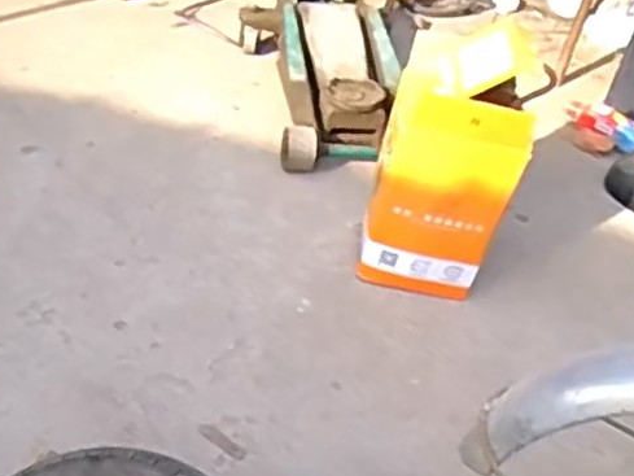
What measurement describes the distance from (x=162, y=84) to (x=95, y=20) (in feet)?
1.097

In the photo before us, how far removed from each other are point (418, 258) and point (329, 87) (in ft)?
1.317

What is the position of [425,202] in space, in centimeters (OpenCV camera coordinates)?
(13.9, -4.6, 112.5)

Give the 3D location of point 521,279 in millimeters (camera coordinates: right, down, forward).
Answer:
(303, 63, 1313)

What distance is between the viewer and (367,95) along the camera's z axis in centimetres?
142.1

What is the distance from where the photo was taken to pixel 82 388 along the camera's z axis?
975 millimetres

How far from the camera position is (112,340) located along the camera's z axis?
1057mm

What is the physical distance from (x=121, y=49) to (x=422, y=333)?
3.169 ft

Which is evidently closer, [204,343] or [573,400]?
[573,400]

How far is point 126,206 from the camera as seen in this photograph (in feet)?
4.199

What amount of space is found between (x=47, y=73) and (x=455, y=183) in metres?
0.959

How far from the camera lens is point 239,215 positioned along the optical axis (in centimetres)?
130.7

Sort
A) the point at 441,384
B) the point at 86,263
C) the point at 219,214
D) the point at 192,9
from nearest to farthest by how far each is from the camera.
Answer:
1. the point at 441,384
2. the point at 86,263
3. the point at 219,214
4. the point at 192,9

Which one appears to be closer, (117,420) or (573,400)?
(573,400)

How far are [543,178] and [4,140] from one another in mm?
954

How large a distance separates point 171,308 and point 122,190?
28.1cm

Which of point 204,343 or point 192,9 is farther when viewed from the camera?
point 192,9

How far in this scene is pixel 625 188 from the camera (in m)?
1.461

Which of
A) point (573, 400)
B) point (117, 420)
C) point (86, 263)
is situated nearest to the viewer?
point (573, 400)

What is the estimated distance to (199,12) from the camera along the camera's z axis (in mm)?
1905

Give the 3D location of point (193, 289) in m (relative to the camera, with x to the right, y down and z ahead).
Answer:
(-0.177, 0.074, 1.161)

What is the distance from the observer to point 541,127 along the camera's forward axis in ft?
5.810

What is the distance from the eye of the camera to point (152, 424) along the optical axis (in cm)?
96.4
